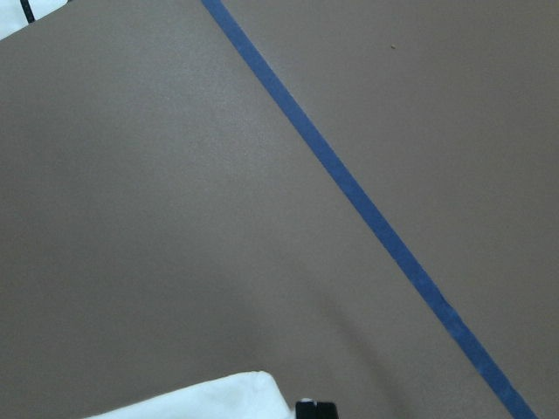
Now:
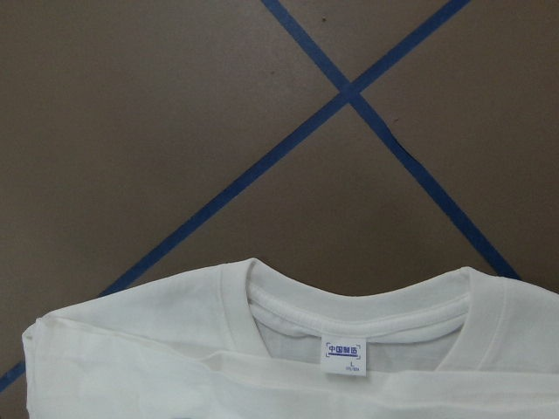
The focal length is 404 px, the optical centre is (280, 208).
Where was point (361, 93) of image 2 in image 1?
out of view
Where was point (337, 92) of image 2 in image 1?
out of view
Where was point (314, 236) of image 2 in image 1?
out of view
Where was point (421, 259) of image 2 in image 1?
out of view
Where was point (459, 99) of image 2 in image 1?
out of view
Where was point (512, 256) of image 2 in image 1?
out of view
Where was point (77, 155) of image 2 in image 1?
out of view
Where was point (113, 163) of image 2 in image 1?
out of view
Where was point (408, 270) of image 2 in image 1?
out of view
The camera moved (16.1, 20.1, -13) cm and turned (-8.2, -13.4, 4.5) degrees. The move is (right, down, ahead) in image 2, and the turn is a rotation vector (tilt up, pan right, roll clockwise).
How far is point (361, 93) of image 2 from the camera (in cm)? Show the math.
In image 1: out of view, so can't triangulate
Estimated depth ≈ 29.6 cm
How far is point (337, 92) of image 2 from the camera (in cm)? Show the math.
In image 1: out of view, so can't triangulate
Estimated depth ≈ 30.0 cm
